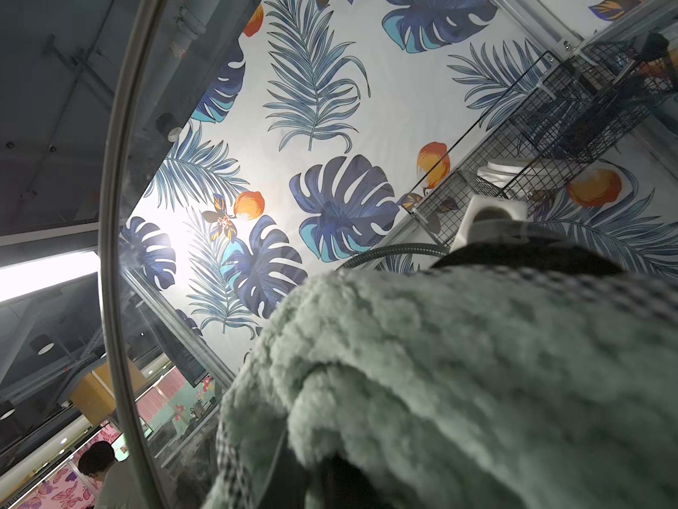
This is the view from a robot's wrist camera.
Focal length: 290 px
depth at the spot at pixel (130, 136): 11.6 centimetres.
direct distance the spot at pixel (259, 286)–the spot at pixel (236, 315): 10.8 centimetres.
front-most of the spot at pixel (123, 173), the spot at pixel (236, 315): The spot at pixel (123, 173).
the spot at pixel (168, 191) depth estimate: 72.4 centimetres.
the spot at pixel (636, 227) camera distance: 59.9 centimetres.
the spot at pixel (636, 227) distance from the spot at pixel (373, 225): 50.3 centimetres.
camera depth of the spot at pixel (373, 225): 67.4 centimetres.
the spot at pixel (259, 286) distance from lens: 74.7 centimetres.
